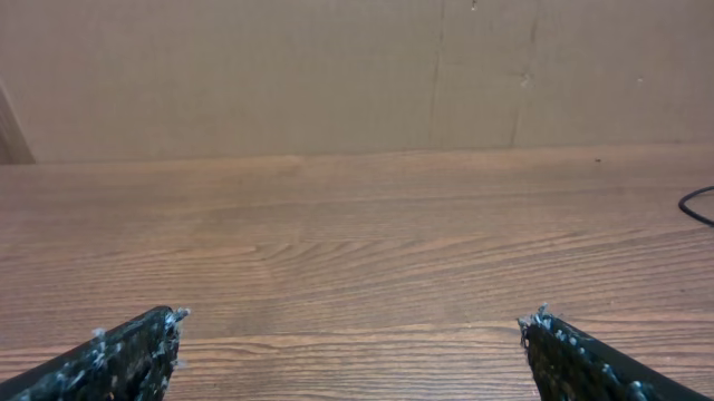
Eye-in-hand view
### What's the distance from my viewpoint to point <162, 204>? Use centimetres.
48.2 cm

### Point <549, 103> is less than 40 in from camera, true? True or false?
true

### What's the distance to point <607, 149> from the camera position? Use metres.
0.589 m

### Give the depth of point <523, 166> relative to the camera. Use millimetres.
545 mm

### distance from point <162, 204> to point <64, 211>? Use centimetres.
12.8 cm

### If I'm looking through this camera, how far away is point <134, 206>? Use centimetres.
47.8 cm

